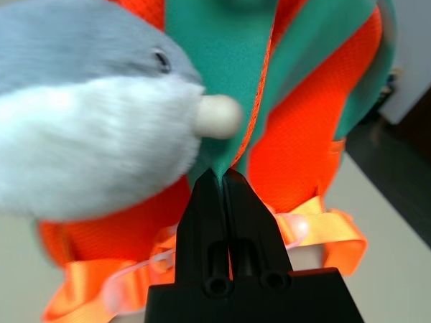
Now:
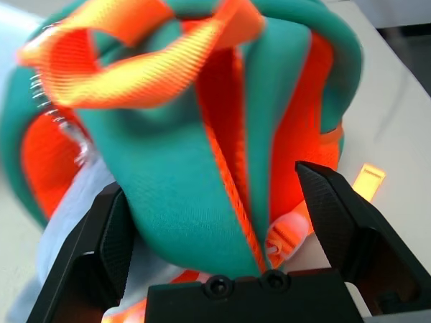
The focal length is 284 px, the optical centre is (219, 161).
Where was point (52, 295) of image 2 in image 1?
on the gripper
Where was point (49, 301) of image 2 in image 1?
on the gripper
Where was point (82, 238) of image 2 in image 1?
on the gripper
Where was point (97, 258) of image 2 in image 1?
on the gripper
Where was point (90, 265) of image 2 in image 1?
on the gripper
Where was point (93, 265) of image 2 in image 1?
on the gripper
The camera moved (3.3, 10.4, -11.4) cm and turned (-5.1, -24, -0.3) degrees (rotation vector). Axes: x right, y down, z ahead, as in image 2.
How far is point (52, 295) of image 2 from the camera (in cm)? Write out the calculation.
Match in image 1: it moves with the camera, so can't triangulate
Estimated depth ~ 6.9 cm
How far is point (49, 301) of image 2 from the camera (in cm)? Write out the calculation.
Match in image 1: it moves with the camera, so can't triangulate
Estimated depth ~ 6.8 cm
